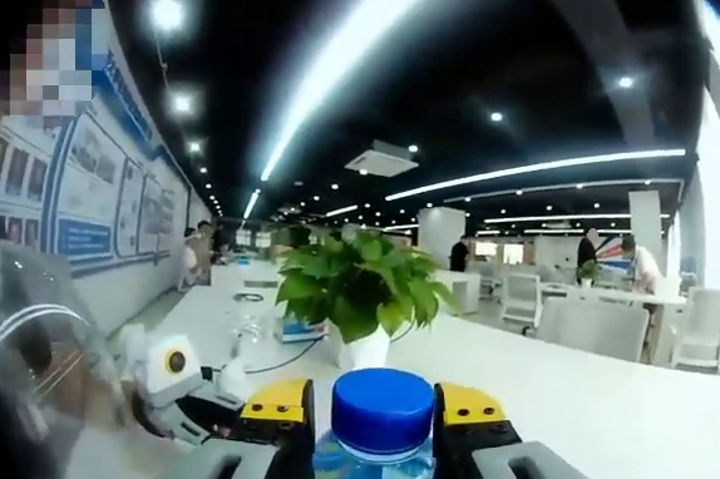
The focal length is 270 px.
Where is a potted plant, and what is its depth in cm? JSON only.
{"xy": [370, 285], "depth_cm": 48.2}
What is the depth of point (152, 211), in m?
2.906
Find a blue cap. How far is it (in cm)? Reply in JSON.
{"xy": [381, 410], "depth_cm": 7.6}
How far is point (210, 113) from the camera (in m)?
2.703
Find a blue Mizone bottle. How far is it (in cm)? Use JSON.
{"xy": [373, 459], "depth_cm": 7.4}
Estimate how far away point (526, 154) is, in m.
3.159
